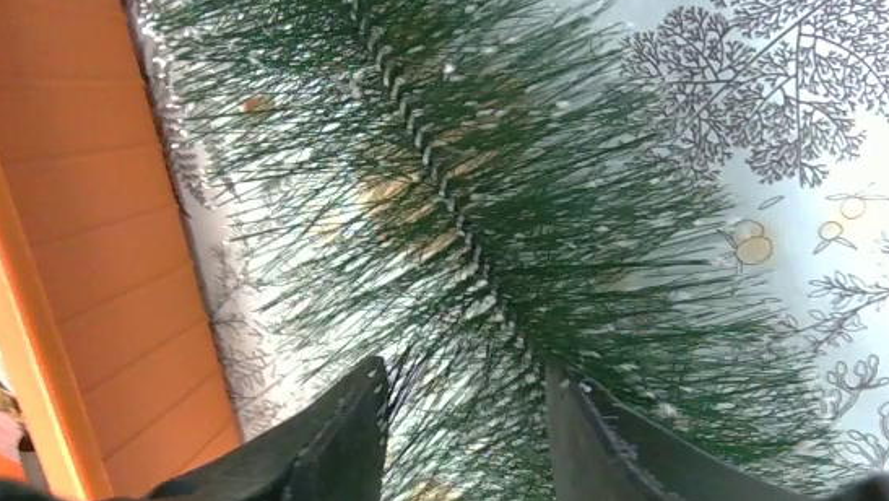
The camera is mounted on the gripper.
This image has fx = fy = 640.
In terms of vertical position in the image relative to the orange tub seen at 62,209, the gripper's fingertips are further down.
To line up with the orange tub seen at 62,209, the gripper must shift left.
